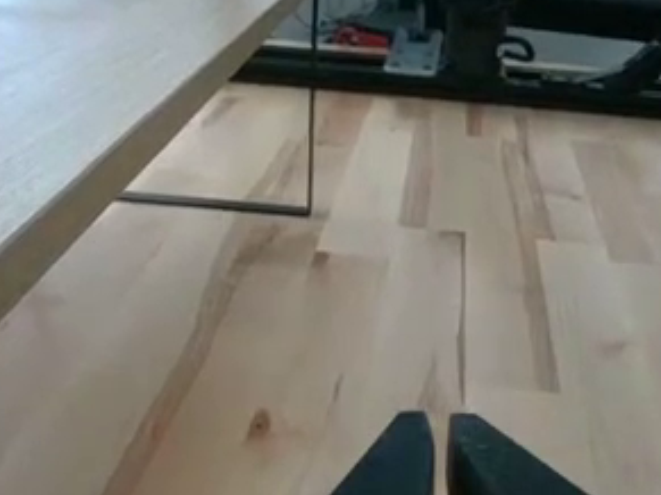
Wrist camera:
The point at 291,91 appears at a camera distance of 67.7 cm.
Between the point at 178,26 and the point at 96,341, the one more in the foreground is the point at 178,26.
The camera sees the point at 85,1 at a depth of 30.7 cm.
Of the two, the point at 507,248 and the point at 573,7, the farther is the point at 573,7.
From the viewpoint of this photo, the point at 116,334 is 34.6 cm away.
